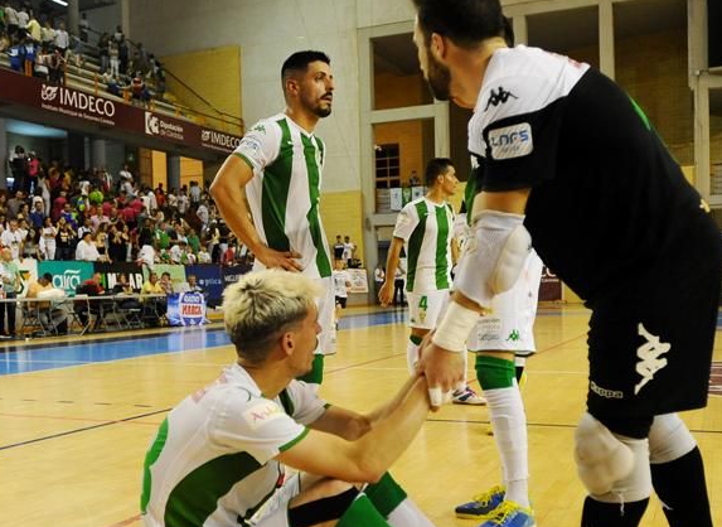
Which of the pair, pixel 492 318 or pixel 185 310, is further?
pixel 185 310

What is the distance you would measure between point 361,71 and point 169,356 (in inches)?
749

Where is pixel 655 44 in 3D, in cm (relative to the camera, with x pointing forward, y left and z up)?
(2788, -1032, 760)

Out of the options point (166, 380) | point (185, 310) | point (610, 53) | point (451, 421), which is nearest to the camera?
point (451, 421)

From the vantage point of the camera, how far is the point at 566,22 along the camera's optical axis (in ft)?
89.1

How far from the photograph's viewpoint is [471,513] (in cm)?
334

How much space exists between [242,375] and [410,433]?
0.47 meters

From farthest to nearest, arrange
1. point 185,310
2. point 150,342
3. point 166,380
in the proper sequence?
point 185,310, point 150,342, point 166,380

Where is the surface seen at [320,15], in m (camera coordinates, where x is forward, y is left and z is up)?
(29.05, 1.45, 8.90)

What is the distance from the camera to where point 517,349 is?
3.48 metres

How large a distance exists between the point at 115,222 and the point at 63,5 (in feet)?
47.3

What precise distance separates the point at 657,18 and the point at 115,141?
18.9 m

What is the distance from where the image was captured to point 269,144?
3.44 meters

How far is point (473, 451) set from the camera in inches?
183

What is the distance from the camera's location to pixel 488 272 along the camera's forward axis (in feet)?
6.24

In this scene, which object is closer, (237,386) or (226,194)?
(237,386)

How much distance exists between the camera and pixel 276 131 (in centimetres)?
347

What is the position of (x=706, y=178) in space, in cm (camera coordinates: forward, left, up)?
(2449, -1074, 262)

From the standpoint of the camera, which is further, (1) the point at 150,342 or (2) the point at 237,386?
(1) the point at 150,342

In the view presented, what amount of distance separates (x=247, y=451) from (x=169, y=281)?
59.5 feet

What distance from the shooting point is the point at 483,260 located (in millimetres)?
1907

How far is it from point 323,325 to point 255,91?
27812mm

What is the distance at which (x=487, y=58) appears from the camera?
210cm
